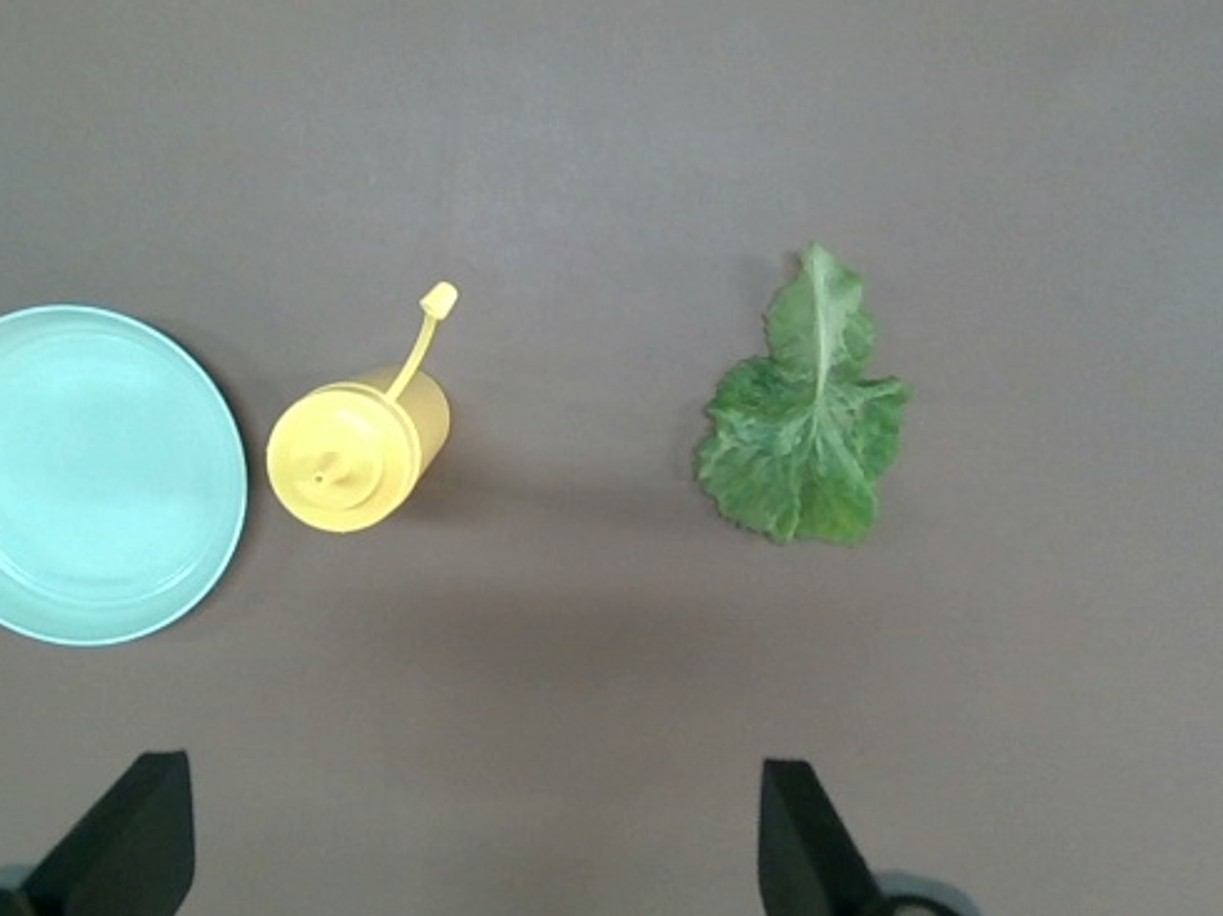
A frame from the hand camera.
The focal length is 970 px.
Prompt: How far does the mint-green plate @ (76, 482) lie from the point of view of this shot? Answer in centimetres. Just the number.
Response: 57.0

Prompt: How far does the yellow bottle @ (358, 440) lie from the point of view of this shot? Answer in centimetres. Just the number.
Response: 40.3

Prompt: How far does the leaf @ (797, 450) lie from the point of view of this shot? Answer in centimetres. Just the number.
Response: 55.8

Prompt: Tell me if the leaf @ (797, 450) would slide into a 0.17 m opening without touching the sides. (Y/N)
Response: Y.

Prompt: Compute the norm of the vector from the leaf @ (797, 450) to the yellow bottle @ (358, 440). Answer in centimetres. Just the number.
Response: 27.1

